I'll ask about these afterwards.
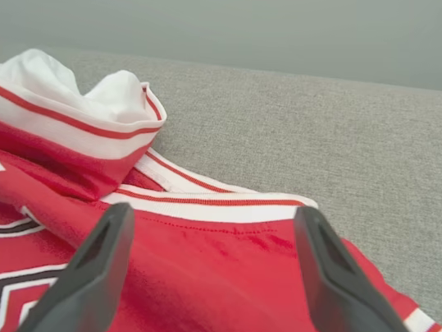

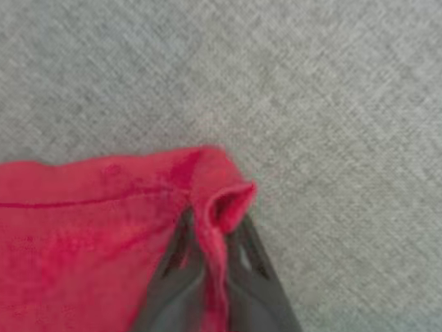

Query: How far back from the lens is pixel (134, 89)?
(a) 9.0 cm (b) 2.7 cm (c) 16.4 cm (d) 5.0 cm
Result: a
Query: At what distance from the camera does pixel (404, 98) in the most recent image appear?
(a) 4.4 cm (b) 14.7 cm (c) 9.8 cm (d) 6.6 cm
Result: c
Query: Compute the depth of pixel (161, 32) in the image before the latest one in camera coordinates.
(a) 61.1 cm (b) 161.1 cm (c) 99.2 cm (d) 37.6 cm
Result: a
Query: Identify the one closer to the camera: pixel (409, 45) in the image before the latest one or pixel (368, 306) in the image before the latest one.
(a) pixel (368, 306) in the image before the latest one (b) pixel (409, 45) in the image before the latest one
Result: a
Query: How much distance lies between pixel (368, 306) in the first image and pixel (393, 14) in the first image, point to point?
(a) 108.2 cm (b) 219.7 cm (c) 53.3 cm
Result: c
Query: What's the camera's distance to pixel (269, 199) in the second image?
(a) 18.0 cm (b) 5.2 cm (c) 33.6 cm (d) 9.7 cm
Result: d
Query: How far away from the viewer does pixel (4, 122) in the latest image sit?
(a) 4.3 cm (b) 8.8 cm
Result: b
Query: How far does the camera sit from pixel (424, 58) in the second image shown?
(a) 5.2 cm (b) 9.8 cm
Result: b
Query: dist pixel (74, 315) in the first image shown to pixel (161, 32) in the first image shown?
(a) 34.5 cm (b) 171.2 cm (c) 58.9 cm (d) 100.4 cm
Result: c
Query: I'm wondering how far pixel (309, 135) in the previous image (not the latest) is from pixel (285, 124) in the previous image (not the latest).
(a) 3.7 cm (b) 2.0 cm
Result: b
